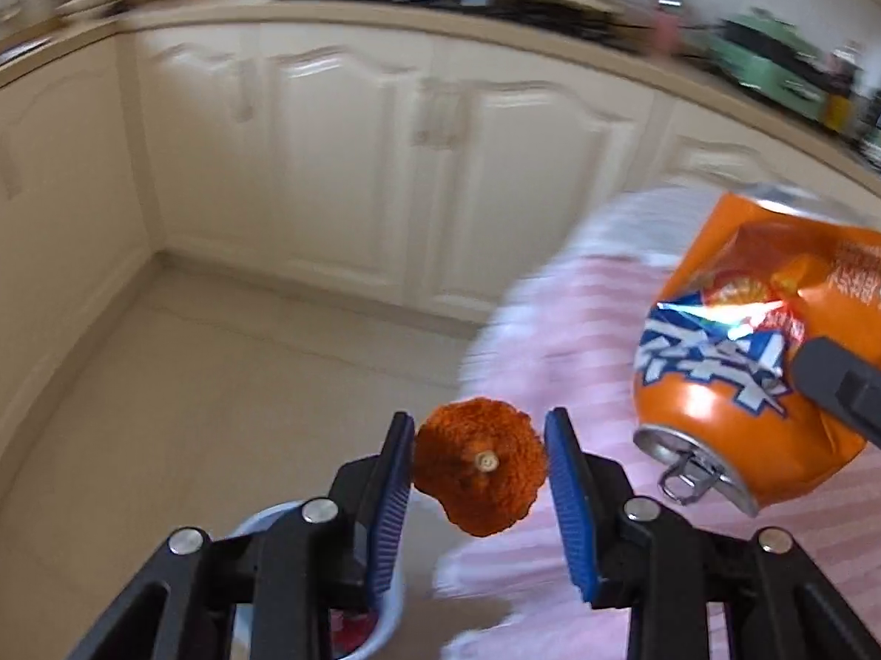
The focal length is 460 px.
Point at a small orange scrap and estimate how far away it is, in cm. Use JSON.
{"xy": [479, 450], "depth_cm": 11.4}
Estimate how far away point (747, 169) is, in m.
0.77
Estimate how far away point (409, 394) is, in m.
1.06
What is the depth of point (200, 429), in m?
0.87
